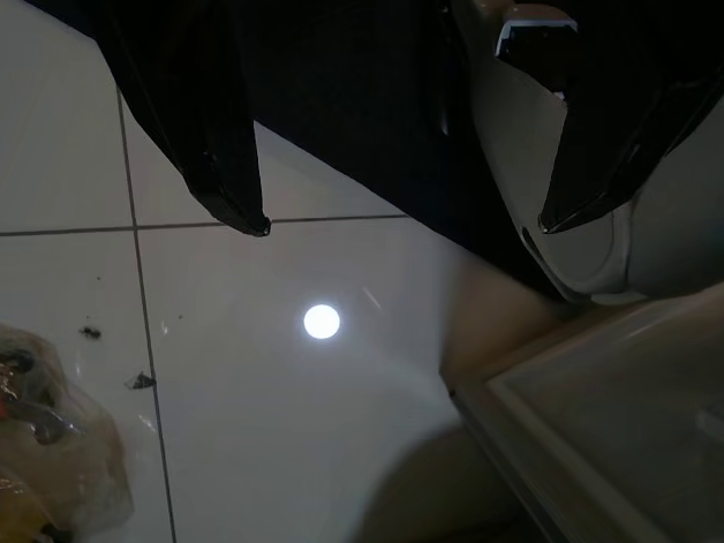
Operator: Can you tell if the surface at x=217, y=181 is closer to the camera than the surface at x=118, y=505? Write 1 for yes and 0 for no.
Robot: 1
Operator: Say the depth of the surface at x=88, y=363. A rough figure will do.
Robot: 50 cm
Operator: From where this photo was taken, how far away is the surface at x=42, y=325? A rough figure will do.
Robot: 48 cm
